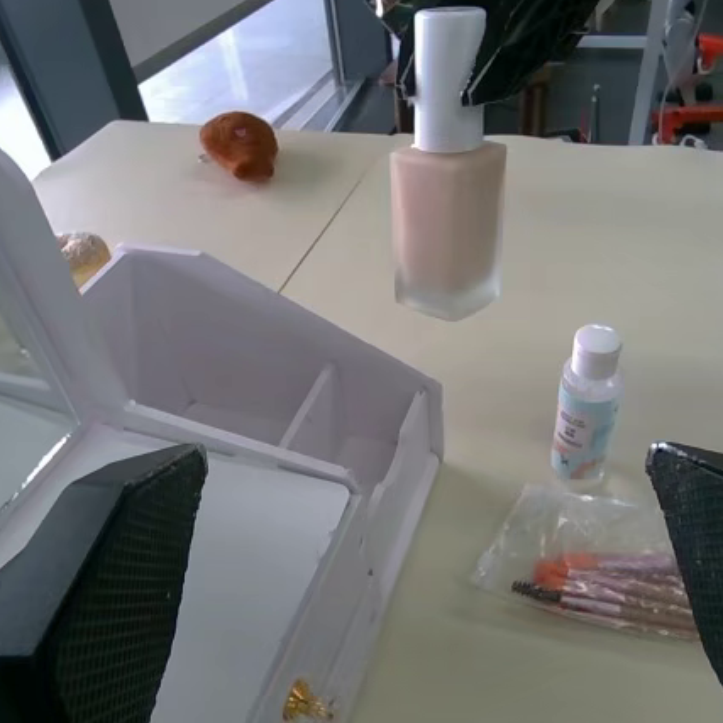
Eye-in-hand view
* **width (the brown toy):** 84 mm
